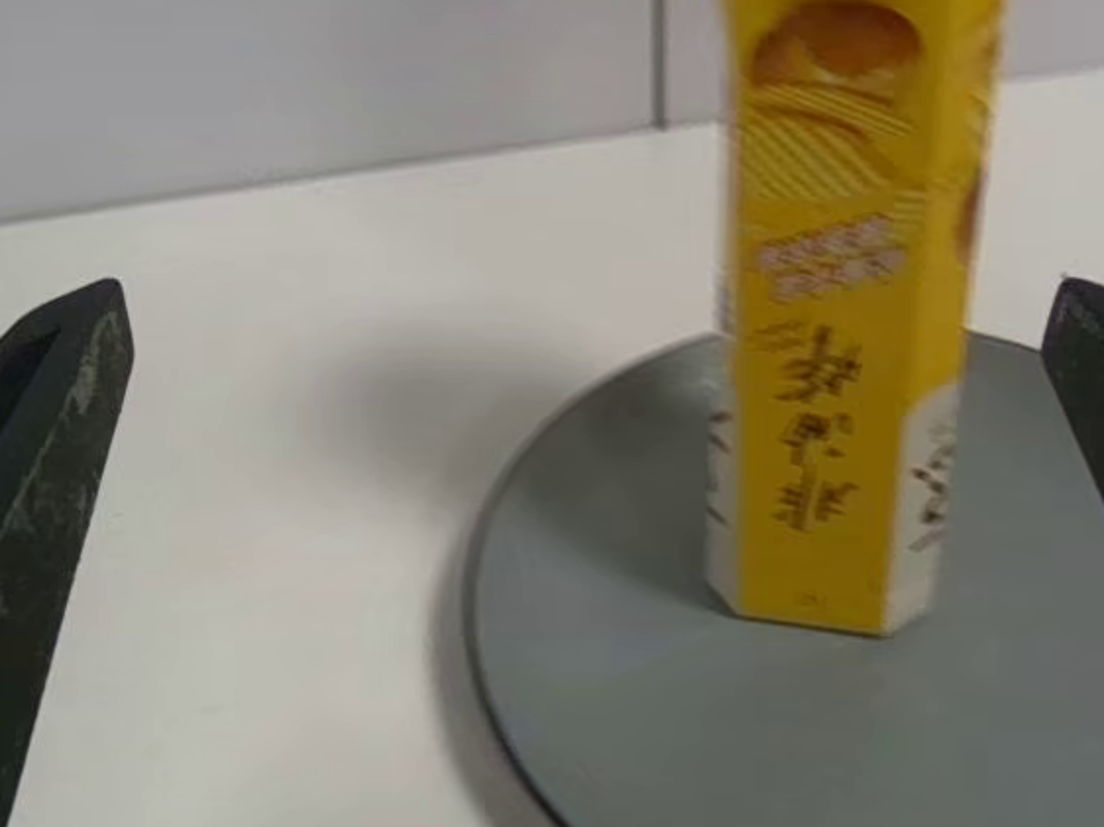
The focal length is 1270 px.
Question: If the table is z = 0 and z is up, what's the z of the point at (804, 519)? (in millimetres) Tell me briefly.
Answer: Its height is 50 mm.

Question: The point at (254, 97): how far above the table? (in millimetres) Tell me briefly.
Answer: It's 44 mm up.

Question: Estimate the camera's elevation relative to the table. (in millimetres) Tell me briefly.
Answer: It's 292 mm up.

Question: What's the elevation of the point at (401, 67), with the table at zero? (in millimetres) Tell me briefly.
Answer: Its height is 49 mm.

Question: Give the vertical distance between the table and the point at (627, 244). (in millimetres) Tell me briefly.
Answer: It's 0 mm up.

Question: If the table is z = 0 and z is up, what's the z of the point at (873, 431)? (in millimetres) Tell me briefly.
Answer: It's 82 mm up.

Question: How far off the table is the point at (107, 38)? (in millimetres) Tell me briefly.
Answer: It's 81 mm up.

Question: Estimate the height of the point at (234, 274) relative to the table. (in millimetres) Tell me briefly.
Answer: Its height is 0 mm.

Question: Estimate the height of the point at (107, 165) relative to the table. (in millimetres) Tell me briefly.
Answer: It's 21 mm up.

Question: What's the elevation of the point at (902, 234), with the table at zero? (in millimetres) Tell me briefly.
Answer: Its height is 139 mm.

